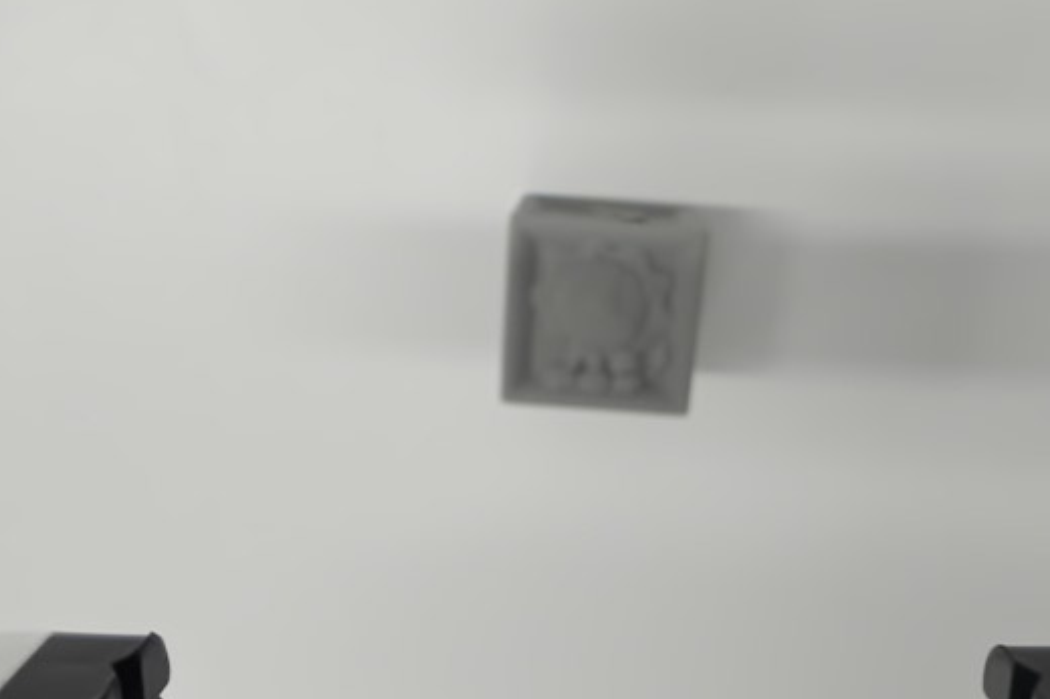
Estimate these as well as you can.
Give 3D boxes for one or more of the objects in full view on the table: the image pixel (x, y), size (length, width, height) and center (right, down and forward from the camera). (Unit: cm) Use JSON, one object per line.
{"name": "gray cube block", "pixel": [604, 300], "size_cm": [5.3, 5.3, 5.4], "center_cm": [2.4, -1.7, 30.7]}

